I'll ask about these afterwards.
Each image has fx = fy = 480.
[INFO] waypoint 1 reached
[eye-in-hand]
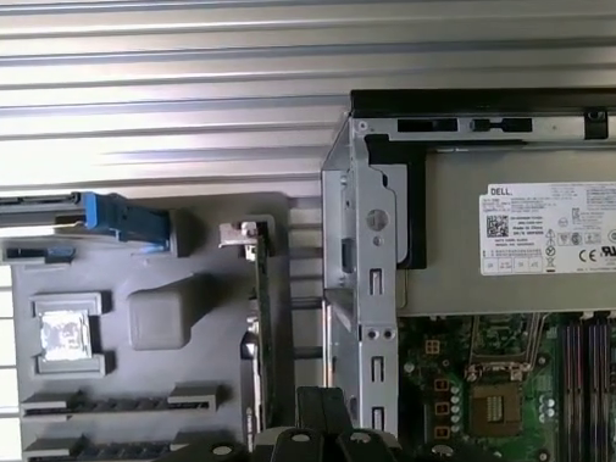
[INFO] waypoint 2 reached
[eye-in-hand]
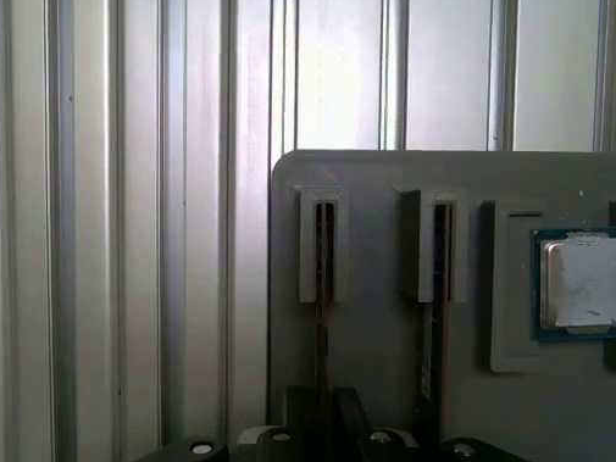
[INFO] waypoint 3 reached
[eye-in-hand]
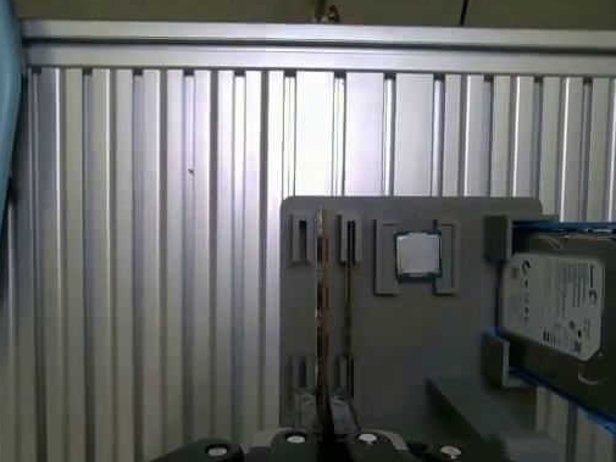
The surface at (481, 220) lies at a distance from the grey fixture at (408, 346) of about 114 mm.
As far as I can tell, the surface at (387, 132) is 386 mm from the camera.
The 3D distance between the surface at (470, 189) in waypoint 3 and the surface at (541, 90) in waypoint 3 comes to 97 mm.
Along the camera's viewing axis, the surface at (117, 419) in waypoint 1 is 359 mm out.
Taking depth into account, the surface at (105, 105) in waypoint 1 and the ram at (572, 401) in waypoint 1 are 427 mm apart.
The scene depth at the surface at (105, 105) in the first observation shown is 374 mm.
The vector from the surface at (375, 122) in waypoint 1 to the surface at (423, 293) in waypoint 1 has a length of 81 mm.
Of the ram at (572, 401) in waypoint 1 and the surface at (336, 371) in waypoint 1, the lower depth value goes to the surface at (336, 371) in waypoint 1.
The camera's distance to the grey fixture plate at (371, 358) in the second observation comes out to 168 mm.
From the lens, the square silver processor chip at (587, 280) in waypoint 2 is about 160 mm away.
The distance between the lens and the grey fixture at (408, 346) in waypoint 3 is 382 mm.
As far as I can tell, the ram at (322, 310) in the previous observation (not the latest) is 162 mm from the camera.
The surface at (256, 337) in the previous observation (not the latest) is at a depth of 170 mm.
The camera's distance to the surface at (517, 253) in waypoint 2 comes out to 161 mm.
